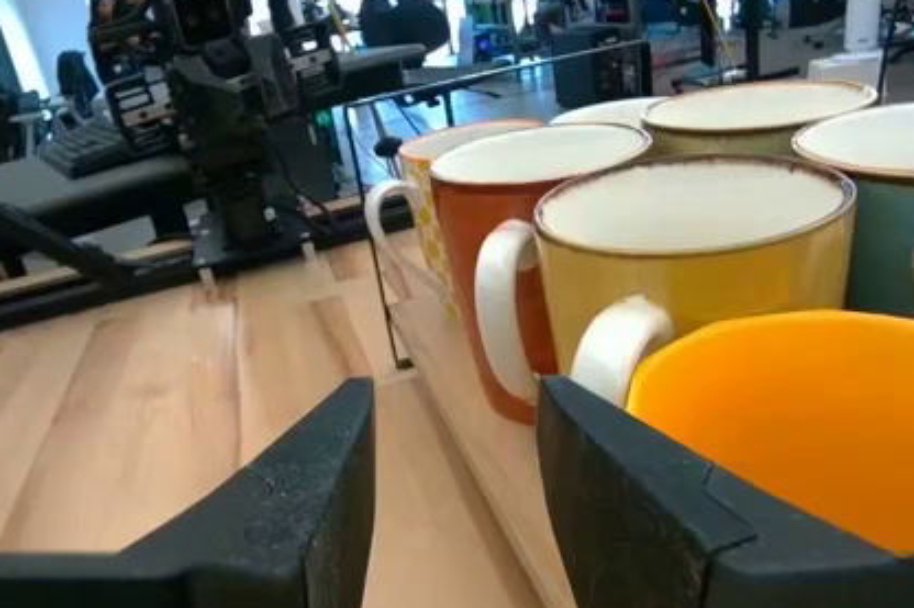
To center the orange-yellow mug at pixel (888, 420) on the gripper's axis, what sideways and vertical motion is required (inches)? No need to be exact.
right by 5; down by 2
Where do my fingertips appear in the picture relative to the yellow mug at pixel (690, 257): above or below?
below
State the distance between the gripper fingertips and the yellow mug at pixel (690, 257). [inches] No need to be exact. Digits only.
4
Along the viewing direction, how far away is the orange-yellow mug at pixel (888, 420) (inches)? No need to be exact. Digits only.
7
